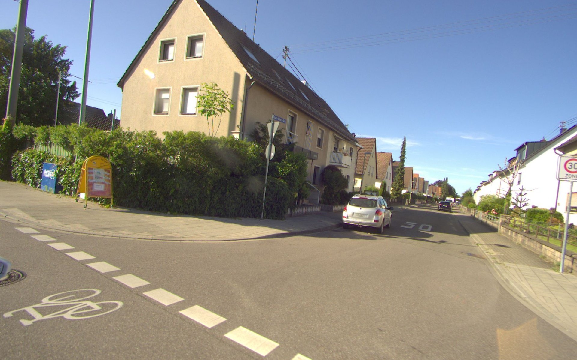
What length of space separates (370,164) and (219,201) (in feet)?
127

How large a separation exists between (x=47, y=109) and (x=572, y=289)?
26799 mm

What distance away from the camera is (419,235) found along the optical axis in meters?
13.3

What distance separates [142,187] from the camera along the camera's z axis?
9271 mm

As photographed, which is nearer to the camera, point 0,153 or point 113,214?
point 113,214

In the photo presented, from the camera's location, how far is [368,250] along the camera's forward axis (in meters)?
8.42

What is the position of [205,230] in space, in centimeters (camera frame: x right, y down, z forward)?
(-230, 113, 810)

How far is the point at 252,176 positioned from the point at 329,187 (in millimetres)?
8777

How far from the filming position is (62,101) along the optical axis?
1885 cm

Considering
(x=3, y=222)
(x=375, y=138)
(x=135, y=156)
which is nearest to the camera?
(x=3, y=222)

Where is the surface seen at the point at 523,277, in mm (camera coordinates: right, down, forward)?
(5625, 2076, 7127)

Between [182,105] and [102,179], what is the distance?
779cm

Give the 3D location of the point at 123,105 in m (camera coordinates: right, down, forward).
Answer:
(-9.97, -4.77, 17.73)

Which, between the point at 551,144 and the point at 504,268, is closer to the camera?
the point at 504,268

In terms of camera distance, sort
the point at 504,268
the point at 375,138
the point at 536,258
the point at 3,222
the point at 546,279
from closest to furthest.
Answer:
the point at 3,222 → the point at 546,279 → the point at 504,268 → the point at 536,258 → the point at 375,138

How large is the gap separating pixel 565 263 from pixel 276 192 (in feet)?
28.9

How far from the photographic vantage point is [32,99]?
58.6 feet

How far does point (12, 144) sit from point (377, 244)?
15341 mm

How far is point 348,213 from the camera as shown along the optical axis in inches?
486

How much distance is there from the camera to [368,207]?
38.7ft

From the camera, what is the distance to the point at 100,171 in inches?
352

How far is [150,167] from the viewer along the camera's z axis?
9369 millimetres
